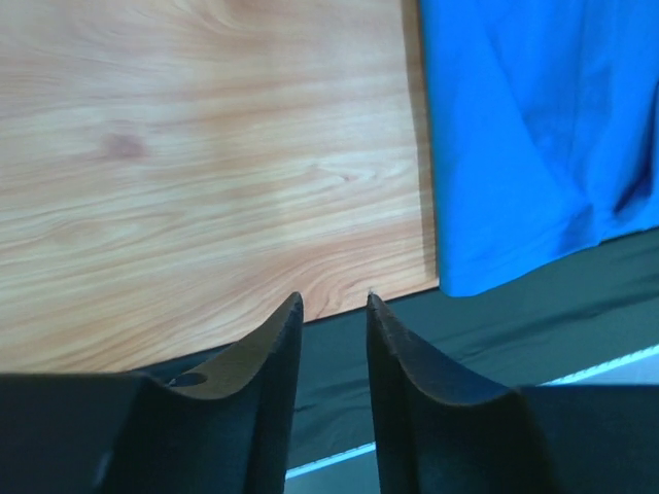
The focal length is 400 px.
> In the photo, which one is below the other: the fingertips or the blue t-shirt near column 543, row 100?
In the photo, the fingertips are below the blue t-shirt near column 543, row 100.
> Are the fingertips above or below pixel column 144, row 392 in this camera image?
The fingertips appear above pixel column 144, row 392 in the camera image.
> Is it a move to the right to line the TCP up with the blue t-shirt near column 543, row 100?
yes
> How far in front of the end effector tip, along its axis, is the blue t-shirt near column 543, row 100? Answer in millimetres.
That'd be 110 millimetres.
